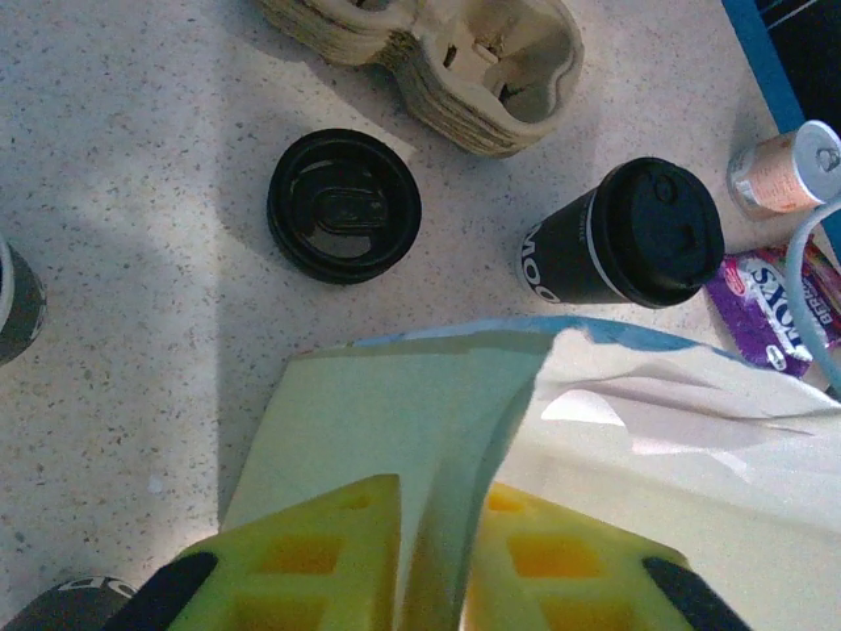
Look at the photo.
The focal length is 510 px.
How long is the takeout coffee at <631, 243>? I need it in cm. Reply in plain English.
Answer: Somewhere around 12 centimeters.
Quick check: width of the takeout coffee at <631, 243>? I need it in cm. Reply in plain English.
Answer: 8 centimeters wide.
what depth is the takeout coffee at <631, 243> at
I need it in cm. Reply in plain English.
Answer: It's roughly 27 centimeters from the lens.
